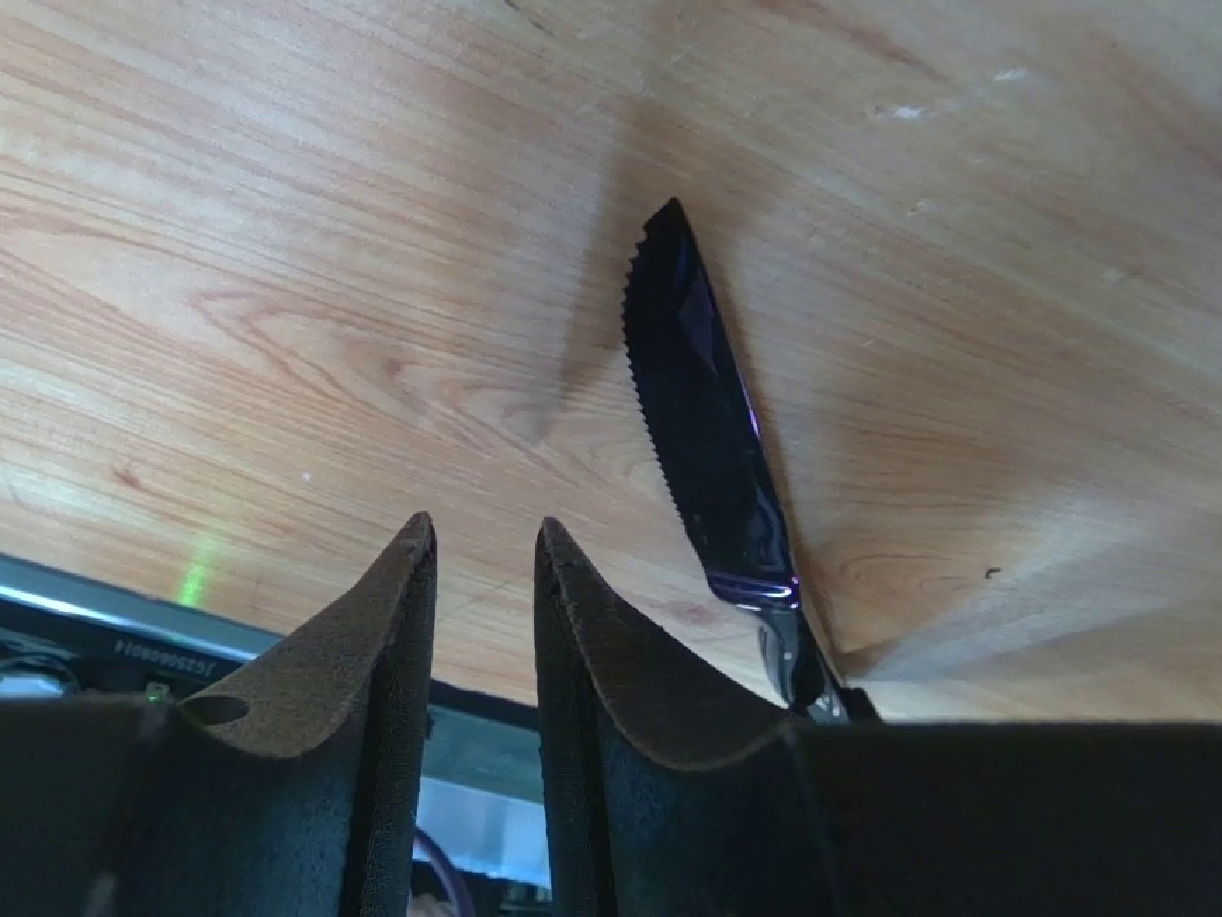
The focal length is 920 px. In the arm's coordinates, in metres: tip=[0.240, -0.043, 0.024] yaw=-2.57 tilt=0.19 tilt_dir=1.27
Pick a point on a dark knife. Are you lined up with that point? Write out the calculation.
Dark knife: at (679, 353)
Going straight down, the gripper lands at: (502, 439)
Offset right in the picture ≈ 0.024 m
Offset up in the picture ≈ 0.034 m
Picture right, in the arm's axes = (cos(yaw), sin(yaw)) = (cos(-2.57), sin(-2.57)) = (-0.841, -0.541)
Picture up, in the arm's axes = (-sin(yaw), cos(yaw)) = (0.541, -0.841)
Move = offset right × picture right + offset up × picture up = 0.024 × (-0.841, -0.541) + 0.034 × (0.541, -0.841) = (-0.002, -0.042) m
Goal = tip + move = (0.240, -0.043) + (-0.002, -0.042) = (0.238, -0.085) m
Length of the move = √((-0.002)² + (-0.042)²) = 0.042 m
Lined up (within 0.02 m)? 0.042 ≥ 0.02, so no
